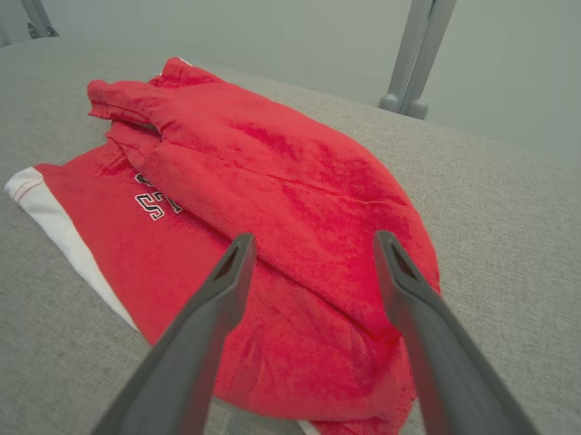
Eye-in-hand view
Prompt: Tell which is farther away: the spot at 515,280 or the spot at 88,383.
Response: The spot at 515,280 is farther.

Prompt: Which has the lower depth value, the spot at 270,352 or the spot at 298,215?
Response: The spot at 270,352 is in front.

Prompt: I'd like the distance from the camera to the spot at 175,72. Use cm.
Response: About 29.9 cm from the camera.

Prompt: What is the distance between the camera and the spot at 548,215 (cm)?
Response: Maybe 23.0 cm.

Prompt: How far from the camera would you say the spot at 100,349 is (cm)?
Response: Approximately 16.1 cm.

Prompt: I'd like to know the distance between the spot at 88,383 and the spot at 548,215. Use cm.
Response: The distance is about 33.4 cm.

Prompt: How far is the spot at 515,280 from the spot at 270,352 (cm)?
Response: They're about 16.5 cm apart.

